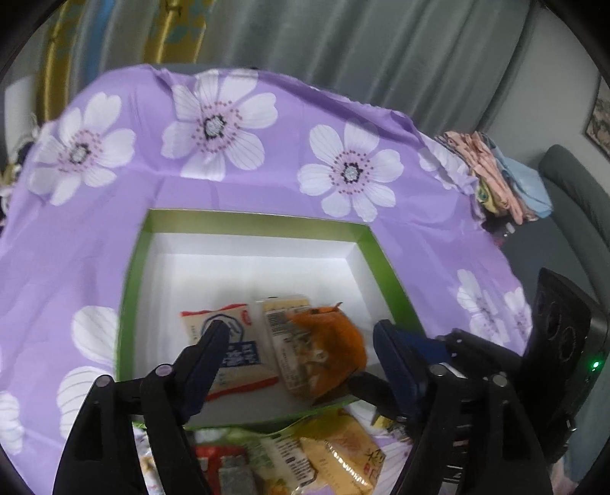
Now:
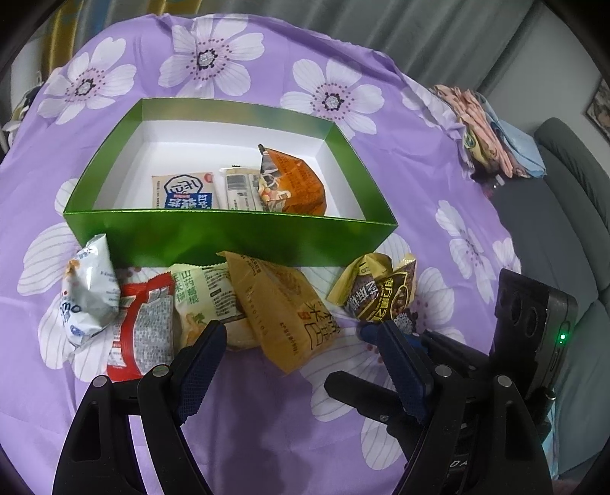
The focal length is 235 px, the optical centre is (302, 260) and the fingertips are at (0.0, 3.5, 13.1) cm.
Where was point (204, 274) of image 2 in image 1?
[274, 443]
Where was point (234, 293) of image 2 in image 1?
[307, 460]
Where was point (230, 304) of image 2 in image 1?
[306, 469]
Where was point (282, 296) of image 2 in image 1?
[351, 463]
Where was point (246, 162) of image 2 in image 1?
[282, 289]
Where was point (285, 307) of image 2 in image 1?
[354, 471]
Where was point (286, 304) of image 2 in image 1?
[355, 468]
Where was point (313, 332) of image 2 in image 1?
[374, 479]
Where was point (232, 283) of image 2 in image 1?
[304, 451]
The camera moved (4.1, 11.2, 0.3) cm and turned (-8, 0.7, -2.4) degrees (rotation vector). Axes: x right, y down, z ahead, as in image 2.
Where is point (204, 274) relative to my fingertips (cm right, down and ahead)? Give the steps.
In image 1: (274, 443)
Lens distortion: too large to triangulate
Estimated depth ~ 15.8 cm
Right of the camera ~ -7.1 cm
Down from the camera ~ 1.0 cm
From the fingertips = (right, down, depth) - fingertips = (-7.1, 1.0, 15.8) - (0.0, 3.5, 13.1) = (-7.1, -2.5, 2.7) cm
Would the fingertips close on that exact spot? no
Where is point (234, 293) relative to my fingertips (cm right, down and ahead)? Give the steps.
In image 1: (307, 460)
Lens distortion: too large to triangulate
Estimated depth ~ 14.9 cm
Right of the camera ~ -4.5 cm
Down from the camera ~ 2.2 cm
From the fingertips = (right, down, depth) - fingertips = (-4.5, 2.2, 14.9) - (0.0, 3.5, 13.1) = (-4.5, -1.3, 1.8) cm
Would the fingertips close on that exact spot? no
